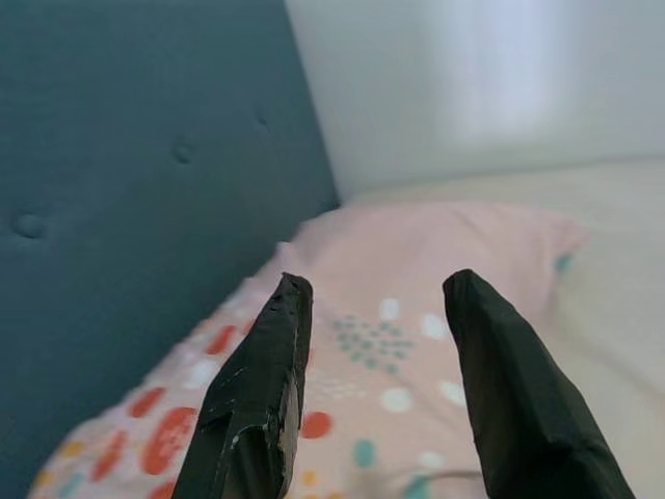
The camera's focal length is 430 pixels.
Less than 20 cm between the lens and pixel x=23, y=405? -> No
Please tell me the depth of pixel x=471, y=229 as seen from the camera. I need it in centimeters. Tell me briefly. -> Estimated at 44.8 cm.
How far would I have to move to get from pixel x=148, y=416 to pixel x=587, y=229 in a straight line, in centimeters? Tell me briefly. -> Straight line: 61.0 cm.
ok so pixel x=587, y=229 and pixel x=50, y=359, which one is further away from the camera in this shot
Tell me briefly. -> Farther: pixel x=587, y=229
How far is pixel x=25, y=241 from where the picture was taken, in centimeters? Tell me briefly. -> 38.1 cm, roughly.
